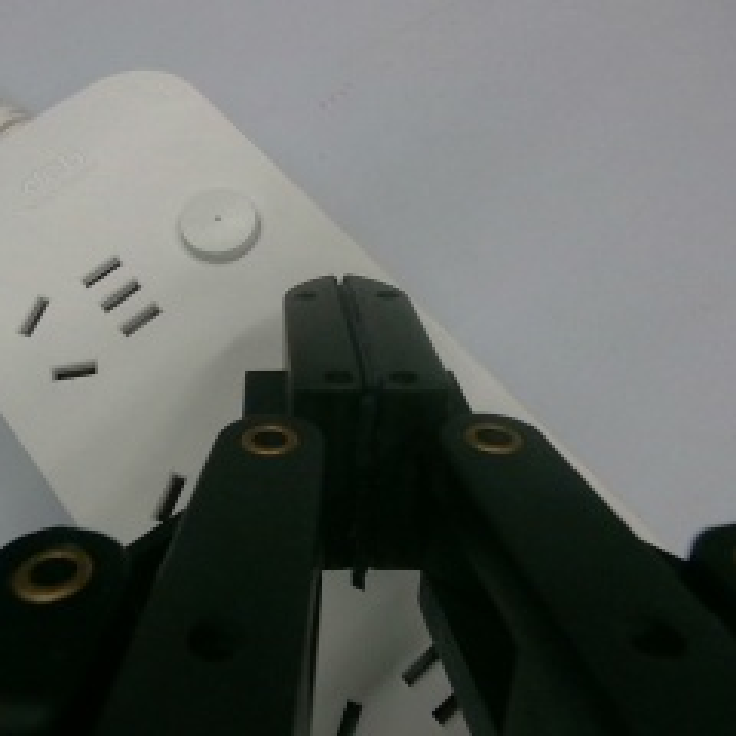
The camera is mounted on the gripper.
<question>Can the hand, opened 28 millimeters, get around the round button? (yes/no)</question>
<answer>yes</answer>
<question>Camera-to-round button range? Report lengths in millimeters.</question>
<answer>121 millimeters</answer>
